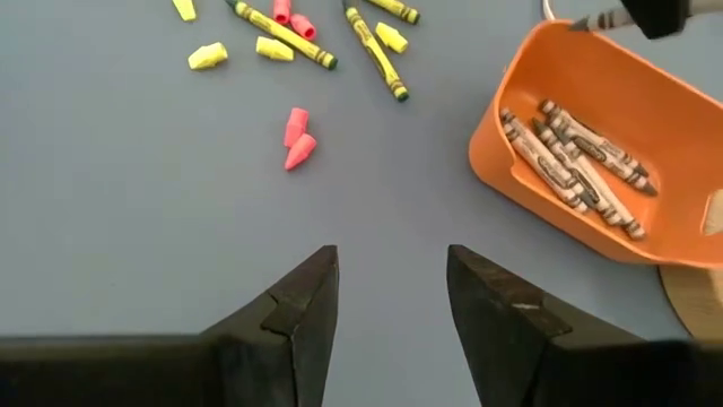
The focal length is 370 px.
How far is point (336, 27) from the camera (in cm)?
26.9
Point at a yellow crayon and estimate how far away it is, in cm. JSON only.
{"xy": [322, 57], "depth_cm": 25.2}
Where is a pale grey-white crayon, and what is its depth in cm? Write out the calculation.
Pixel: (550, 107)
Edges: (541, 103), (649, 174)
Size in pixels = sqrt((649 - 541)^2 + (174 - 103)^2) = 129 px
Real size ≈ 8.7 cm
Distance from the camera = focal length * real size / size in pixels = 370 * 8.7 / 129 = 25.0 cm
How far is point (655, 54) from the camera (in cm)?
30.2
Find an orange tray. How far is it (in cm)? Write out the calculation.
Pixel: (646, 111)
Edges: (575, 237), (668, 74)
Size in pixels = sqrt((668 - 575)^2 + (237 - 74)^2) = 188 px
Real size ≈ 10.9 cm
Distance from the camera = focal length * real size / size in pixels = 370 * 10.9 / 188 = 21.5 cm
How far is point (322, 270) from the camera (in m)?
0.085
